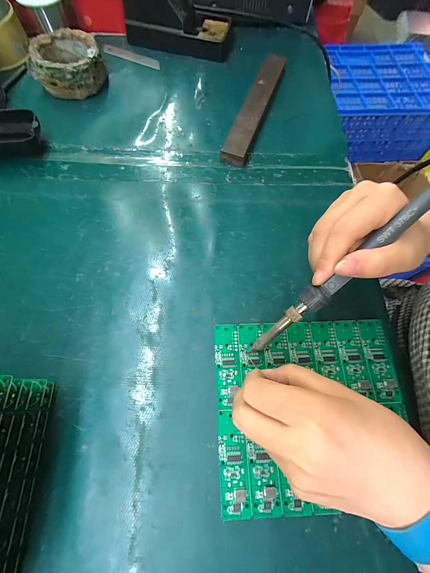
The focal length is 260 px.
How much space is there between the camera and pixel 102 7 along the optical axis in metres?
0.383

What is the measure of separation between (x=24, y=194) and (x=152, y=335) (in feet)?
0.722

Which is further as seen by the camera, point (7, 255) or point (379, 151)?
point (379, 151)

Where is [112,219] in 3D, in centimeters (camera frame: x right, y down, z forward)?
(-11.2, -7.3, 28.8)

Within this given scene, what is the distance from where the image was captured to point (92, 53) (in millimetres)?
331

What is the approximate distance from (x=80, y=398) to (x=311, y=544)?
205mm

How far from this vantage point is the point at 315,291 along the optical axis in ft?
0.652

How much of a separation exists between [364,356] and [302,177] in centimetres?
21.4

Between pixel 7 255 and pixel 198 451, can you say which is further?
pixel 7 255

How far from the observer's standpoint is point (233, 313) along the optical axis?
25.4 cm

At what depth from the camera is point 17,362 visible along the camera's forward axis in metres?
0.227

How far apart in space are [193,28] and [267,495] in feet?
1.924

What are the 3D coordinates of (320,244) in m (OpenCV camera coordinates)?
(0.079, -0.032, 0.198)

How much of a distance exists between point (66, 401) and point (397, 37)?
2691 mm

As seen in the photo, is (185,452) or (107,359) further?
(107,359)

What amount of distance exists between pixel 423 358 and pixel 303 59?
44.9cm

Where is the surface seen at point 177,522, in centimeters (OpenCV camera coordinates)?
(-2.7, 17.2, 19.2)

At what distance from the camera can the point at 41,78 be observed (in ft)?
1.091

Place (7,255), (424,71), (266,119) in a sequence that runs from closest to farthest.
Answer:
1. (7,255)
2. (266,119)
3. (424,71)

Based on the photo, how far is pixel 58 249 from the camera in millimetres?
274

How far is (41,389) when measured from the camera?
0.209 m

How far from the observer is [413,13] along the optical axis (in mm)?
1740

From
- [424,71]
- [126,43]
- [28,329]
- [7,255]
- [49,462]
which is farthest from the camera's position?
[424,71]
